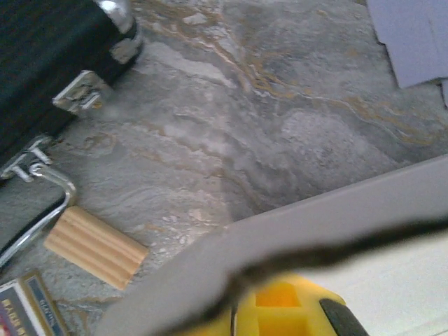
<question>Ignore everything else; how wide is the ribbed wooden block at 94,246? Spell it out.</question>
<answer>three centimetres</answer>
<question>Which one is closer up, the black case at 42,56 or the card at 28,311?</question>
<answer>the black case</answer>
<question>Looking at this picture, how long is the ribbed wooden block at 94,246? Spell it out.</question>
<answer>six centimetres</answer>
<question>How far from the camera would you say the ribbed wooden block at 94,246 is? Spell it out.</question>
<answer>eighteen centimetres</answer>
<question>How far do you reckon the black case at 42,56 is from the ribbed wooden block at 94,246? Spell it out.</question>
<answer>twelve centimetres</answer>
